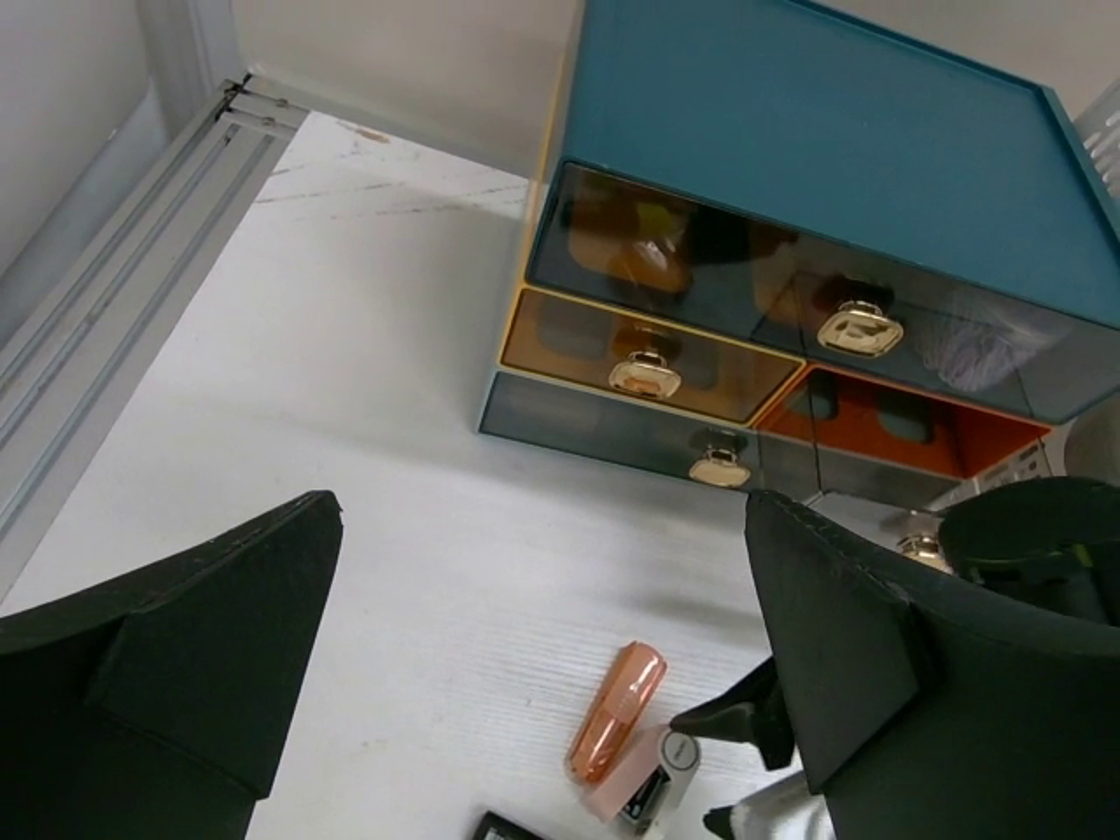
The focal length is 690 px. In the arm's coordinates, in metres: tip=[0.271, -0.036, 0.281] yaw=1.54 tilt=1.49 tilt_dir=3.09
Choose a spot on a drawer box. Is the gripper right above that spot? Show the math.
Drawer box: at (802, 182)
Going straight down, the gripper lands at: (419, 737)
Gap right in the image ≈ 0.131 m
Gap up in the image ≈ 0.206 m
Image right, in the arm's axes = (cos(yaw), sin(yaw)) = (cos(1.54), sin(1.54)) = (0.031, 1.000)
Image up, in the arm's axes = (-sin(yaw), cos(yaw)) = (-1.000, 0.031)
Move = gap right × image right + gap up × image up = 0.131 × (0.031, 1.000) + 0.206 × (-1.000, 0.031) = (-0.202, 0.137) m
New position = tip + move = (0.271, -0.036) + (-0.202, 0.137) = (0.069, 0.101) m
Length of the move = √((-0.202)² + 0.137²) = 0.244 m
Lined up (within 0.02 m)? 0.244 ≥ 0.02, so no
